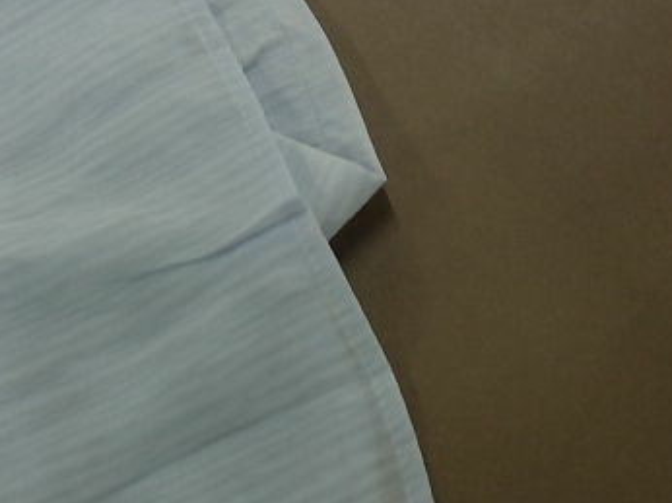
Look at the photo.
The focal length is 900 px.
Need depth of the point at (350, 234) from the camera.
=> 285 millimeters.
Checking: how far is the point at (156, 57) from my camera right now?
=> 312 millimeters.
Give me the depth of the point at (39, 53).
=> 325 millimeters.
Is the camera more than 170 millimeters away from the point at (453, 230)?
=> Yes.
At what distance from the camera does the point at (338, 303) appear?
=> 274 millimeters.
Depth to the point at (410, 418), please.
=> 267 millimeters.
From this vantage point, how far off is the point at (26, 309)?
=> 301 millimeters.
